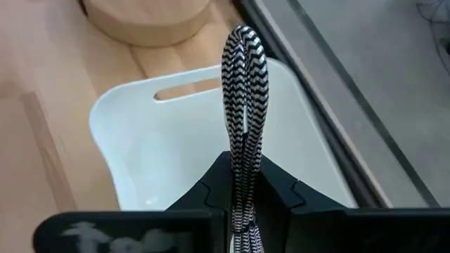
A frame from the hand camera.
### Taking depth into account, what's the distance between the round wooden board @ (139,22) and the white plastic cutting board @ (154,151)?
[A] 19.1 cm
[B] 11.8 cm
B

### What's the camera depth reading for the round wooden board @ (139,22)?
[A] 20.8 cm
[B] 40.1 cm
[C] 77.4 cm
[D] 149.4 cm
A

